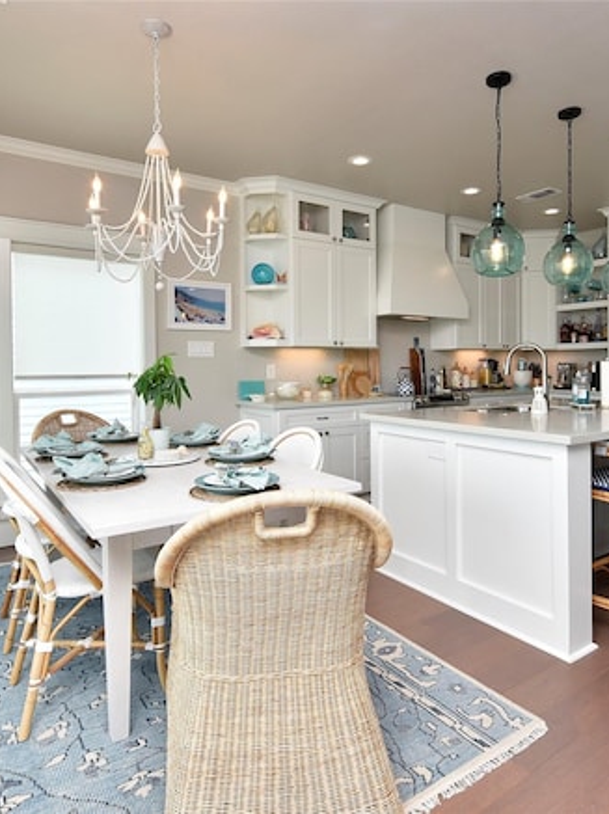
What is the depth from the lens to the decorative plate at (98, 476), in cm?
189.4
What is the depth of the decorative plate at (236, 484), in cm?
175.3
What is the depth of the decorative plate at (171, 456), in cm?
234.4
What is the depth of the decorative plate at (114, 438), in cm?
287.3
